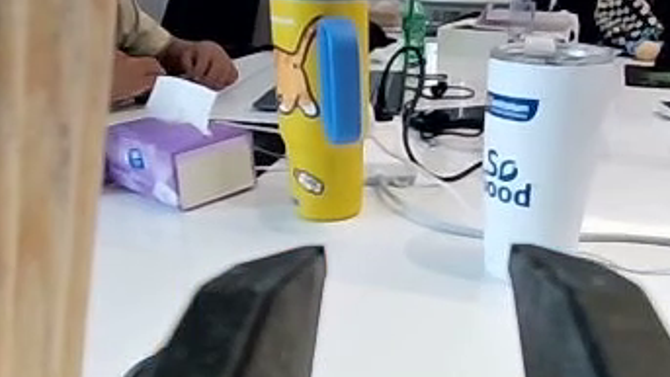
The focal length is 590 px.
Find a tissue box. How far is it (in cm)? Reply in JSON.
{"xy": [188, 167], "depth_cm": 56.6}
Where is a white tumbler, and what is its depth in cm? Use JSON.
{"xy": [549, 88], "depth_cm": 37.9}
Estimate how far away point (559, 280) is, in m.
0.077
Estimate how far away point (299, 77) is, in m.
0.499
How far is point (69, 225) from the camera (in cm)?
12.4
